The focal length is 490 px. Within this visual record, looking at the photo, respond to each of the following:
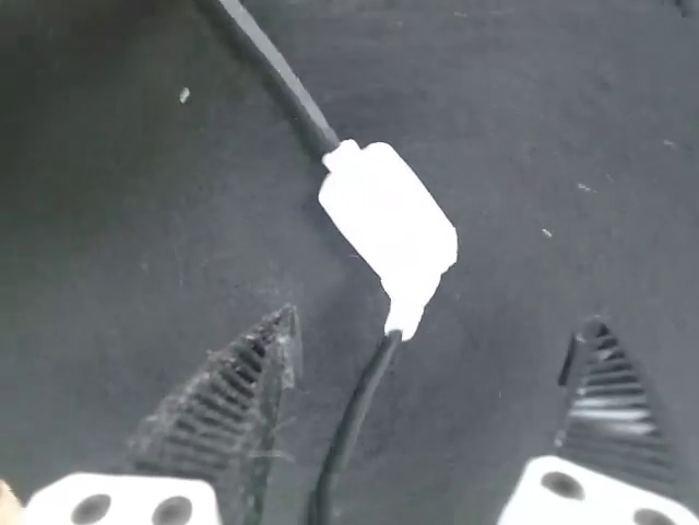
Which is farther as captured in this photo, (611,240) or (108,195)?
(611,240)

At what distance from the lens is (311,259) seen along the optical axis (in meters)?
0.20

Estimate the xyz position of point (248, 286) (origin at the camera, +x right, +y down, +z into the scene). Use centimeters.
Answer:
(-3.8, 1.3, 20.0)

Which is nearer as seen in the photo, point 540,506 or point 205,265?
point 540,506

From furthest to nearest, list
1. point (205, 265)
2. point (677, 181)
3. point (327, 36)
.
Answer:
point (677, 181)
point (205, 265)
point (327, 36)

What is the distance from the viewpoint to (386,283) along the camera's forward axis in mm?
195

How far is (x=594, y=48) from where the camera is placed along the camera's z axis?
19.1 centimetres

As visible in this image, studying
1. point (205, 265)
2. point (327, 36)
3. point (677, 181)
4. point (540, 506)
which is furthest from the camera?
point (677, 181)

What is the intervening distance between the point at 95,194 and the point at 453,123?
13.5 centimetres

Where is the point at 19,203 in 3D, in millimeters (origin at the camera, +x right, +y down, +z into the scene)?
(-114, -18, 175)

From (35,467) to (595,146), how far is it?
0.27m

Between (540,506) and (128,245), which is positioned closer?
(540,506)

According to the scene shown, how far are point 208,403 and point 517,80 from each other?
16.3cm

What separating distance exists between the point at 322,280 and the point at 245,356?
0.10 metres

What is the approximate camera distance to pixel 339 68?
7.00 inches

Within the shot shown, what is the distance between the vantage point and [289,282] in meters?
0.20

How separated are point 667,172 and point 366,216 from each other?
0.14 m

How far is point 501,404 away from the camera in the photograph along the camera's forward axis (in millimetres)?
242

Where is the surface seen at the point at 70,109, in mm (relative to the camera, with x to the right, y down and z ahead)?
(-92, -49, 168)

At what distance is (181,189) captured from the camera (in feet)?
0.60

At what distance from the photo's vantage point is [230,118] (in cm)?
17.7

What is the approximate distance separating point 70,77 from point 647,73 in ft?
0.70

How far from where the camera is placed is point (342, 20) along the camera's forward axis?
0.17 m
